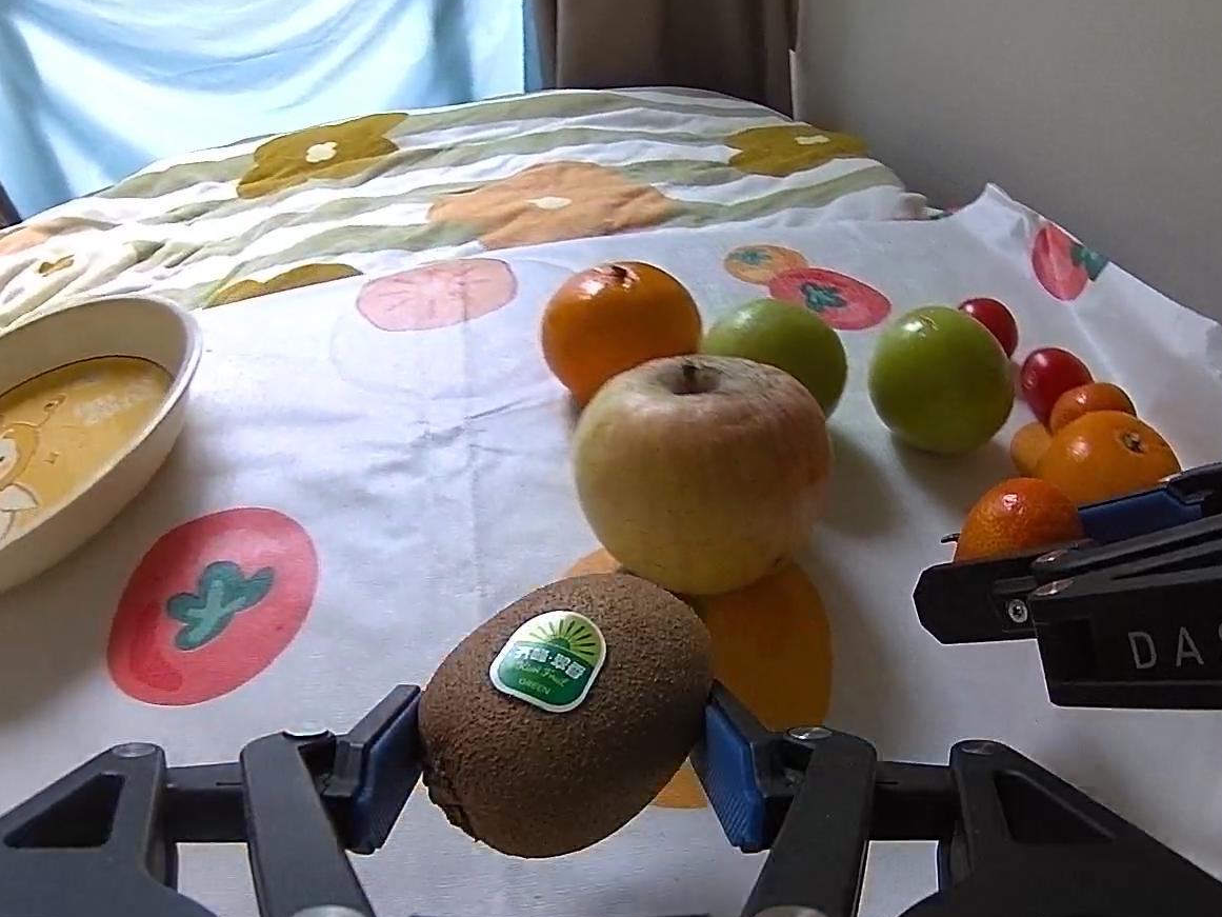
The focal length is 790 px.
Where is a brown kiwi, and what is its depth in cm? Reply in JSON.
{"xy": [540, 783], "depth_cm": 12.0}
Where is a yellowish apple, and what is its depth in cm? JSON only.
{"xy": [698, 460], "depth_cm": 18.9}
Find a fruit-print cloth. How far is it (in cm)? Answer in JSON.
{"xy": [364, 483], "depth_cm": 27.1}
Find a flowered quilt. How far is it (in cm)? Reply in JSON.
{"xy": [259, 217], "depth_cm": 94.4}
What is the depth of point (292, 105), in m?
1.365
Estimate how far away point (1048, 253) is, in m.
0.363
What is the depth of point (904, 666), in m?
0.204
